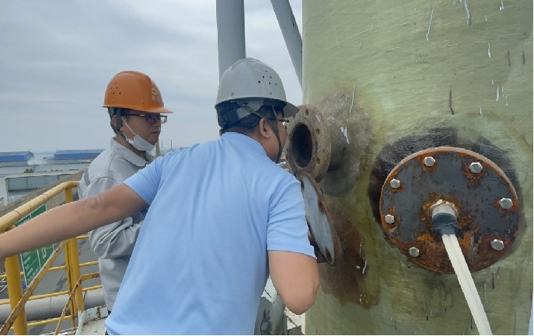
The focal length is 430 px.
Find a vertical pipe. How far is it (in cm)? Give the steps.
Position in the image: (75, 261)
Opposite edges: (67, 188), (79, 310)
Size in the image = sqrt((79 - 67)**2 + (310 - 188)**2) = 123 px
Physical size ~ 71.8 cm
Distance = focal length * physical size / size in the image = 430 * 71.8 / 123 = 251.0 cm
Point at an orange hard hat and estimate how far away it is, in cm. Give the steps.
Position in the image: (134, 93)
Opposite edges: (107, 85), (172, 111)
Size in the image = sqrt((172 - 107)**2 + (111 - 85)**2) = 70 px
Physical size ~ 31.2 cm
Distance = focal length * physical size / size in the image = 430 * 31.2 / 70 = 191.7 cm
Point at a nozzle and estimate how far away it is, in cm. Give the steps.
Position in the image: (444, 217)
Opposite edges: (441, 199), (448, 233)
Size in the image = sqrt((448 - 441)**2 + (233 - 199)**2) = 35 px
Physical size ~ 8.2 cm
Distance = focal length * physical size / size in the image = 430 * 8.2 / 35 = 100.7 cm
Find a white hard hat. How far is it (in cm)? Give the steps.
Position in the image: (253, 84)
Opposite edges: (221, 76), (298, 108)
Size in the image = sqrt((298 - 221)**2 + (108 - 76)**2) = 83 px
Physical size ~ 23.6 cm
Distance = focal length * physical size / size in the image = 430 * 23.6 / 83 = 122.3 cm
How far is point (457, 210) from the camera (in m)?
1.04
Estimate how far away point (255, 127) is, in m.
1.21
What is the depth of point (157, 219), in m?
1.10
